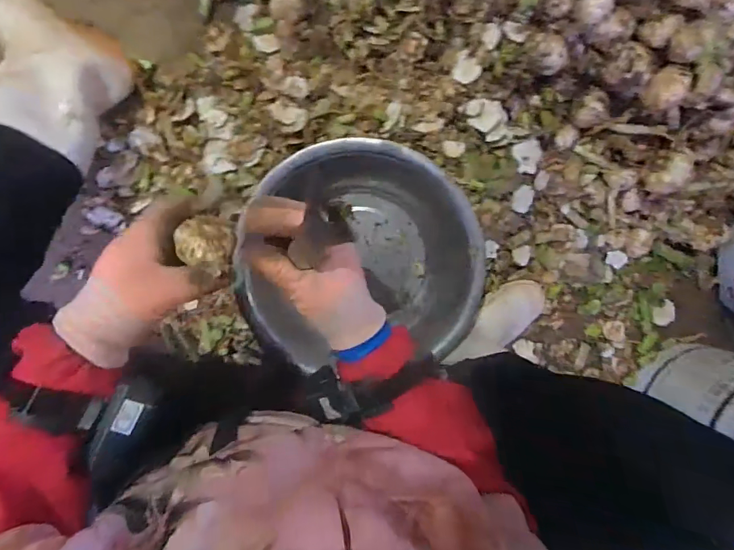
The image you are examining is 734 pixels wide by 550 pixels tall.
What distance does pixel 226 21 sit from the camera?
637 millimetres

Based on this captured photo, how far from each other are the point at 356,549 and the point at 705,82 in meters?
0.611

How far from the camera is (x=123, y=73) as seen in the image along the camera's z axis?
606 millimetres

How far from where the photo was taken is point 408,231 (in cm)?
64.7

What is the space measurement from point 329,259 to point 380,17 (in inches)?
17.52

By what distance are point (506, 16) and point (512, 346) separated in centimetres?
48.8

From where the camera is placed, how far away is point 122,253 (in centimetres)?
34.3

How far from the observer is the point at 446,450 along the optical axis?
15.04 inches

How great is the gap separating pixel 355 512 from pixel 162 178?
53.1 cm

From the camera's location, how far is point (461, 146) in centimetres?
59.5

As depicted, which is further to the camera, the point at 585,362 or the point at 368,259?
the point at 585,362

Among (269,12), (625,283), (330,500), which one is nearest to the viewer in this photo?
(330,500)

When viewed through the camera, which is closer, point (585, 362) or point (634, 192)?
point (634, 192)

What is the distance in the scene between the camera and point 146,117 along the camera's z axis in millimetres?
624

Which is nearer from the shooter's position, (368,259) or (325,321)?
(325,321)

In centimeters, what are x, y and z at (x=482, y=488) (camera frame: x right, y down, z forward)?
(9.5, 17.6, 36.8)

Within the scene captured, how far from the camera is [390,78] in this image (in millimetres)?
645

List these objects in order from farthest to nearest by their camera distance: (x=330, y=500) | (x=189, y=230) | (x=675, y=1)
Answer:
(x=675, y=1)
(x=189, y=230)
(x=330, y=500)

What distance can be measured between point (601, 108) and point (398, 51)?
28.0 cm

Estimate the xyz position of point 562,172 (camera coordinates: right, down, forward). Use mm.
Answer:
(278, -146, 637)

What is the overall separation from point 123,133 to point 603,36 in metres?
0.636

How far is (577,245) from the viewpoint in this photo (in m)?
0.699

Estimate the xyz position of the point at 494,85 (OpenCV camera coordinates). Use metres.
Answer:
(0.173, -0.257, 0.608)
